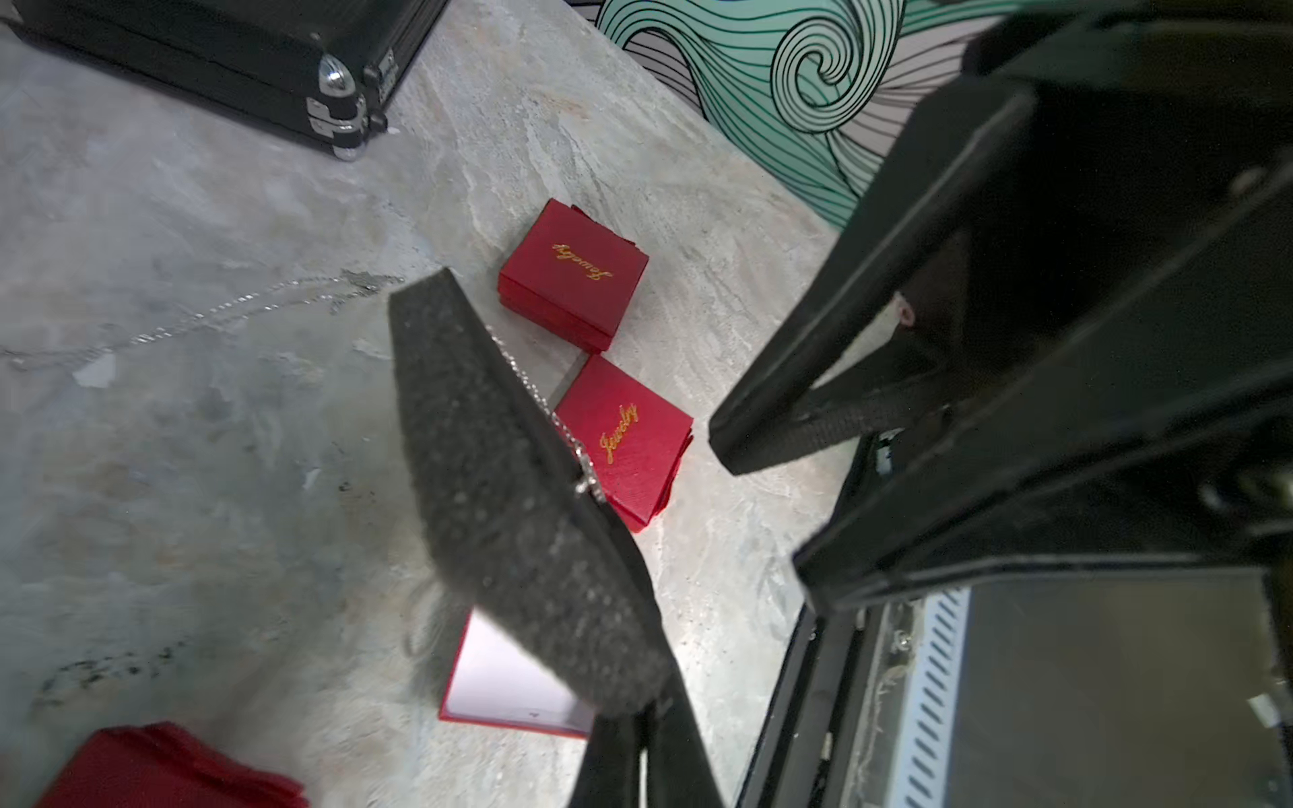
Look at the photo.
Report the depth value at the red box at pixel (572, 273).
Depth: 31.8 cm.
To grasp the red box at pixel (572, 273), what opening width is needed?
It measures about 8.2 cm.
